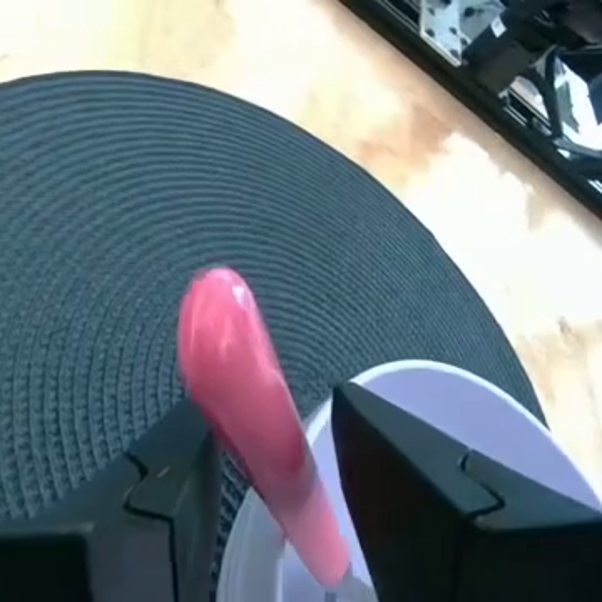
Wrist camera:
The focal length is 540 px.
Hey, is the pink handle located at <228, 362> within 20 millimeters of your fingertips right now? no
